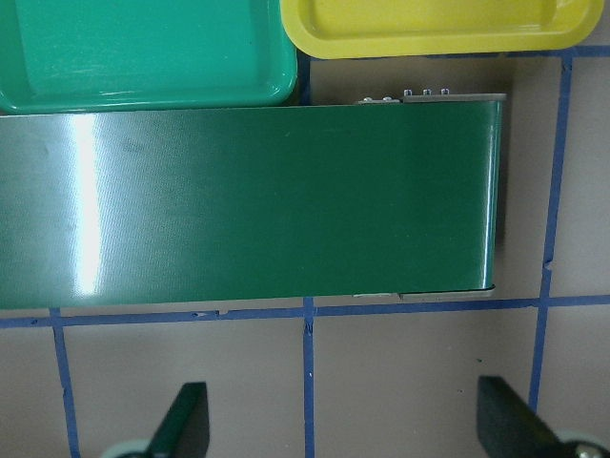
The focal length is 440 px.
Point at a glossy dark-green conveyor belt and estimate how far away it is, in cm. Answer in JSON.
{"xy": [145, 207], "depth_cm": 34.0}
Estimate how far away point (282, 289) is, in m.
0.36
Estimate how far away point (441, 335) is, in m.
0.45
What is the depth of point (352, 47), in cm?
35.9
